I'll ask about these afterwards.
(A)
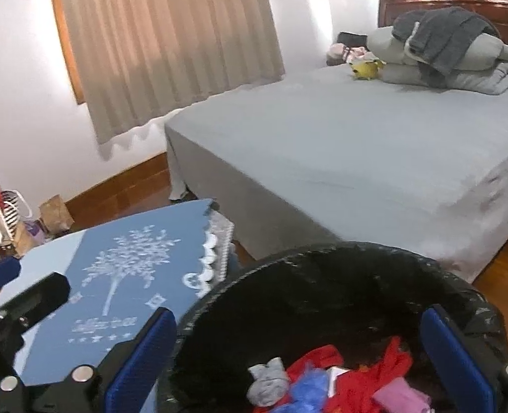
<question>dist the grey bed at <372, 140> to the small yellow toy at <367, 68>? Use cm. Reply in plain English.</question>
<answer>That's roughly 109.5 cm.</answer>
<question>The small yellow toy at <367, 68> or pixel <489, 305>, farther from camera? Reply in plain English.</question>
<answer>Looks like the small yellow toy at <367, 68>.</answer>
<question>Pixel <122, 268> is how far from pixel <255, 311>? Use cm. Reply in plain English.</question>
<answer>Around 26.3 cm.</answer>
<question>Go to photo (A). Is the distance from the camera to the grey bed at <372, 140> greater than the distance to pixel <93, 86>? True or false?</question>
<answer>false</answer>
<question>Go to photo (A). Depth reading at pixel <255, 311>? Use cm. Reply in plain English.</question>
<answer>Maybe 37.5 cm.</answer>
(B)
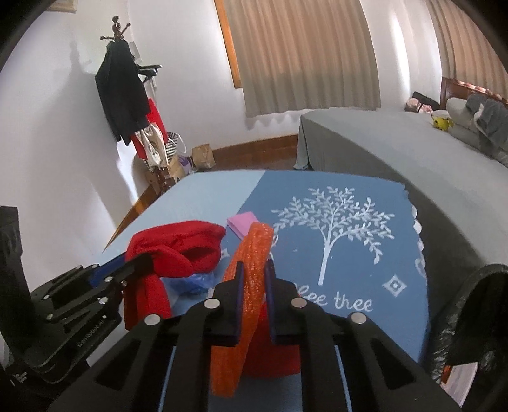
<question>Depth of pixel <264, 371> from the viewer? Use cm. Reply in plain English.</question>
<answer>11.6 cm, roughly.</answer>
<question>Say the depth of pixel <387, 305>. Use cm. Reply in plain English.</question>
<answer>Depth: 16.3 cm.</answer>
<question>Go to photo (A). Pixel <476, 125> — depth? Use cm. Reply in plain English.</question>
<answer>It's 72.6 cm away.</answer>
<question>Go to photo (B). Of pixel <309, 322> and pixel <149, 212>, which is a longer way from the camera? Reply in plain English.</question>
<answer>My answer is pixel <149, 212>.</answer>
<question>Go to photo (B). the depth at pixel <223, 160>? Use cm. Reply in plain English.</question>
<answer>Close to 219.1 cm.</answer>
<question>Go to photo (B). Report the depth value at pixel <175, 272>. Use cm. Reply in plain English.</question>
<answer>Maybe 14.9 cm.</answer>
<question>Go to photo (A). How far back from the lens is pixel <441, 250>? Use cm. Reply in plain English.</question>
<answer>The camera is 49.2 cm from pixel <441, 250>.</answer>
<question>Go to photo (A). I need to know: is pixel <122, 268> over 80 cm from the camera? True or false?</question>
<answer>false</answer>
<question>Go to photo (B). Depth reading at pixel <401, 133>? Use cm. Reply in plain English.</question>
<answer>Its depth is about 76.7 cm.</answer>
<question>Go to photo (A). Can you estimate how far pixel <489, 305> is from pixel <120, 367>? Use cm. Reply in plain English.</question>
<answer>I'd say 30.4 cm.</answer>
